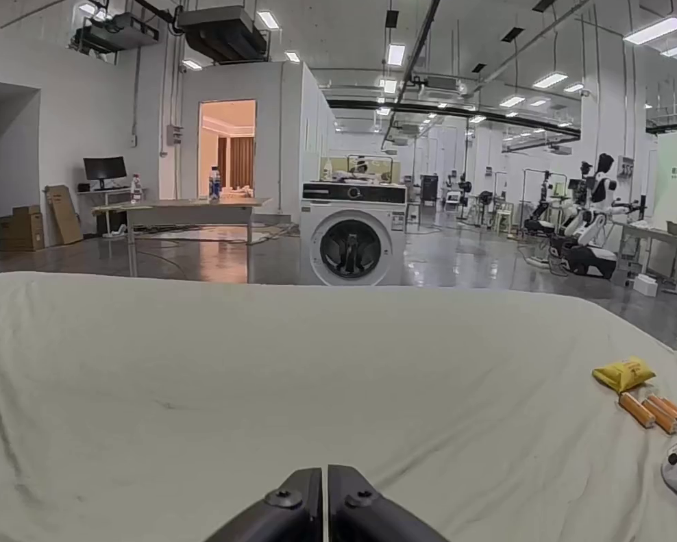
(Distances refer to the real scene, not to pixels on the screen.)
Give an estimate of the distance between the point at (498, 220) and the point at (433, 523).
7.94m
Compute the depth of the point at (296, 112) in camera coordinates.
6.75m
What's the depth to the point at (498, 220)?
7.47m
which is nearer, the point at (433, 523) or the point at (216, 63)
the point at (433, 523)
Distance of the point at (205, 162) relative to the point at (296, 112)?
2.06m
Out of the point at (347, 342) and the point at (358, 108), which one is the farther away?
the point at (358, 108)
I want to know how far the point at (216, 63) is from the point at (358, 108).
3.06m
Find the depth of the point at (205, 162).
7.27m
